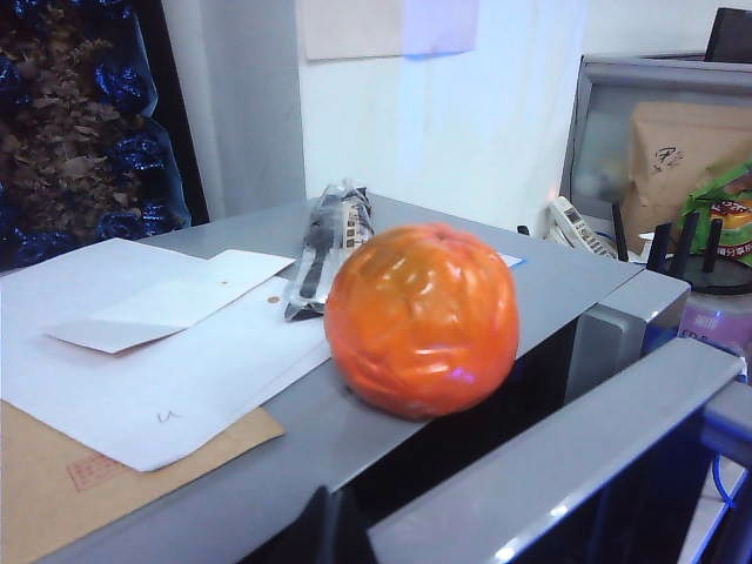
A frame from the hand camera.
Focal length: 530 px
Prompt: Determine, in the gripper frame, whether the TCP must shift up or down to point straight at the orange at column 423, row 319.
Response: down

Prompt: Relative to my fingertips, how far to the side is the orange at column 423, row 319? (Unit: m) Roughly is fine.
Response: 0.02 meters to the right

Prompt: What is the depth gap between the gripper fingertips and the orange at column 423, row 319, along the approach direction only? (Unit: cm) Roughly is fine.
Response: 9 centimeters

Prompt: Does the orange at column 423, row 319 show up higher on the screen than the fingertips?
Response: yes

